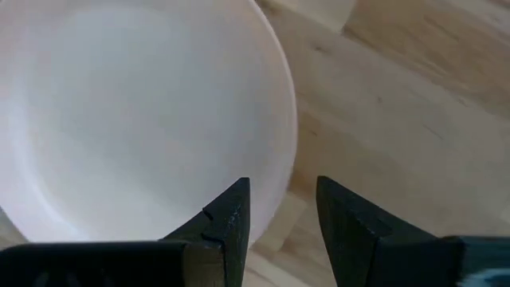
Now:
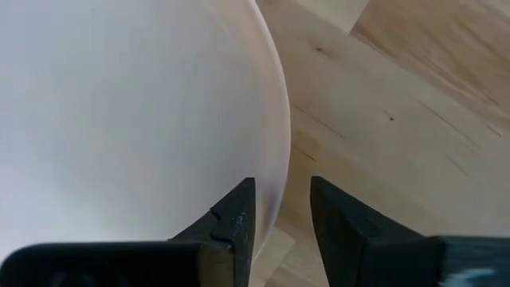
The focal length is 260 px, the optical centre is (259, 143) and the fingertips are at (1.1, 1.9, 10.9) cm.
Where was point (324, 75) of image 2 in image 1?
[322, 68]
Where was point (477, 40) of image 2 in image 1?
[444, 31]
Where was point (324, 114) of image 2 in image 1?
[324, 98]
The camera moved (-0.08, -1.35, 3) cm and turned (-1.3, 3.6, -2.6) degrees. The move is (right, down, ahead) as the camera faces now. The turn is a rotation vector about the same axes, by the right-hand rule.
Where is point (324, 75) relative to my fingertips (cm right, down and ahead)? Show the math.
Same point in image 1: (322, 68)
Lens distortion: small
Corrected for the turn = (322, 68) rotated by (1.3, -3.6, 2.6) degrees = (309, 65)
Shift in x = 309 - 324 = -15 px
Pixels from centre = 309 - 259 = 50 px
Depth = (focal length * move right - pixels from centre * move ahead) / shift = (260 * (-0.08) - 50 * 3) / (-15) = (-20.8 - 150) / (-15) = -170.8 / (-15) = 11.4 cm
Right of the camera = (x - centre x) * depth / focal length = (324 - 259) * 11.4 / 260 = 2.9 cm
Down from the camera = (y - centre y) * depth / focal length = (75 - 143) * 11.4 / 260 = -3.0 cm
From the fingertips = (right, down, depth) - fingertips = (2.9, -3.0, 11.4) - (1.1, 1.9, 10.9) = (1.8, -4.9, 0.5) cm
Between the fingers? no
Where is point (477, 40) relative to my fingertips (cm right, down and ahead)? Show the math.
Same point in image 1: (444, 31)
Lens distortion: small
Corrected for the turn = (444, 31) rotated by (1.3, -3.6, 2.6) degrees = (427, 37)
Shift in x = 427 - 477 = -50 px
Pixels from centre = 427 - 259 = 168 px
Depth = (focal length * move right - pixels from centre * move ahead) / shift = (260 * (-0.08) - 168 * 3) / (-50) = (-20.8 - 504) / (-50) = -524.8 / (-50) = 10.5 cm
Right of the camera = (x - centre x) * depth / focal length = (477 - 259) * 10.5 / 260 = 8.8 cm
Down from the camera = (y - centre y) * depth / focal length = (40 - 143) * 10.5 / 260 = -4.2 cm
From the fingertips = (right, down, depth) - fingertips = (8.8, -4.2, 10.5) - (1.1, 1.9, 10.9) = (7.7, -6.1, -0.4) cm
Between the fingers? no
